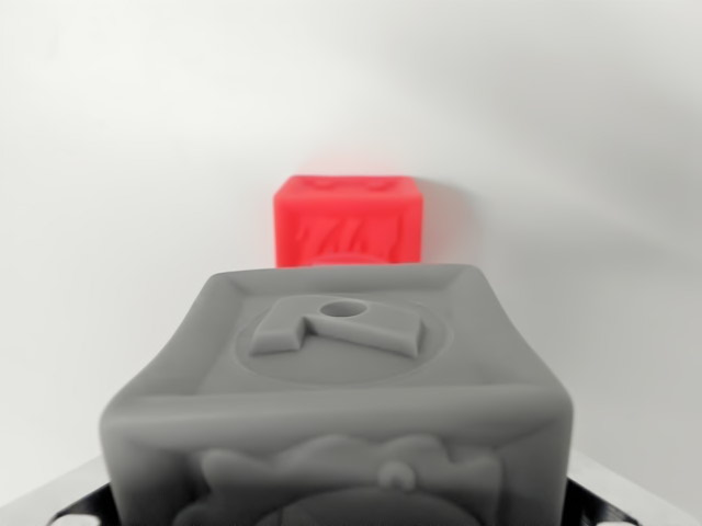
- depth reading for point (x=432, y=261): 26.2 cm
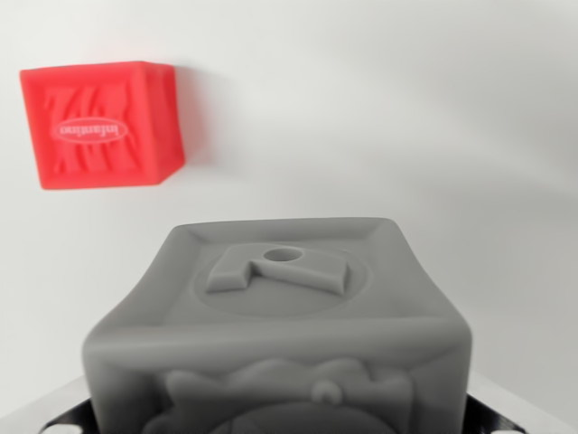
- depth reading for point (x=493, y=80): 24.8 cm
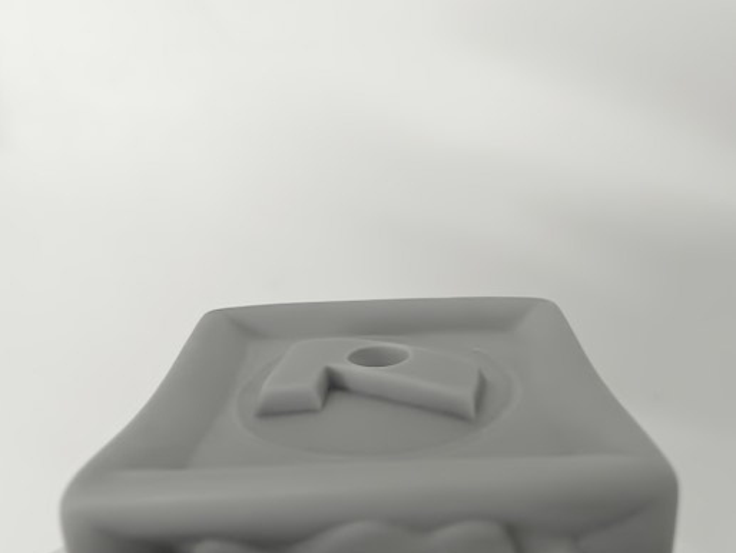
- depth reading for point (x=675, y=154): 24.3 cm
